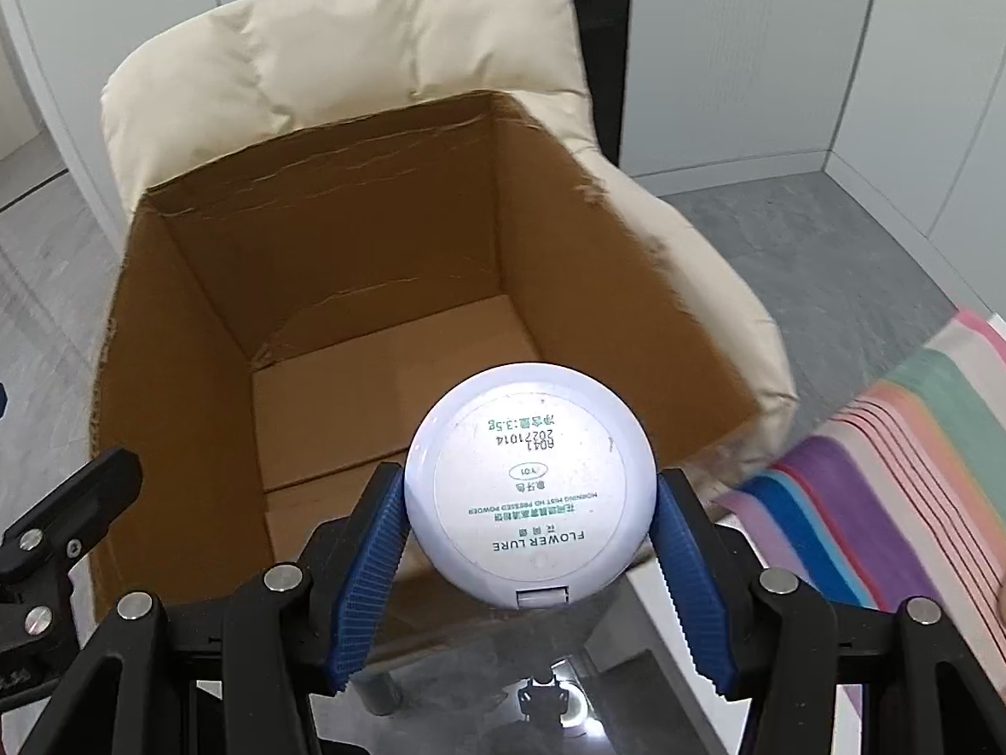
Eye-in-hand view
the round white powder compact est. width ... 5.5cm
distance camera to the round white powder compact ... 10.8cm
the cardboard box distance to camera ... 34.3cm
